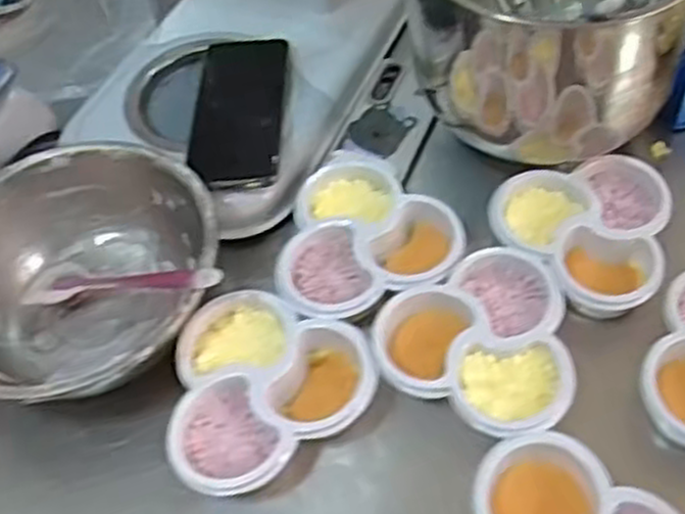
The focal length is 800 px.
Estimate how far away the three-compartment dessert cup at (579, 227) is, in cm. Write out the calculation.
Endpoints: (487, 218), (671, 218)
Actual size ≈ 14.8 cm
Apparent size = 671 − 487 = 184 px
Distance from the camera = focal length × actual size / apparent size = 800 × 14.8 / 184 = 64.3 cm
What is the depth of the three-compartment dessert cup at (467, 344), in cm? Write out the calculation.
Endpoints: (375, 356), (572, 356)
Actual size ≈ 14.3 cm
Apparent size = 572 − 375 = 197 px
Distance from the camera = focal length × actual size / apparent size = 800 × 14.3 / 197 = 58.1 cm
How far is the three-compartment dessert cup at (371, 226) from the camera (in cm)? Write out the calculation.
Endpoints: (278, 256), (462, 256)
Actual size ≈ 14.9 cm
Apparent size = 462 − 278 = 184 px
Distance from the camera = focal length × actual size / apparent size = 800 × 14.9 / 184 = 64.8 cm
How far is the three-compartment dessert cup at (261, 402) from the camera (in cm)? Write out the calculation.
Endpoints: (177, 375), (378, 375)
Actual size ≈ 14.5 cm
Apparent size = 378 − 177 = 201 px
Distance from the camera = focal length × actual size / apparent size = 800 × 14.5 / 201 = 57.7 cm
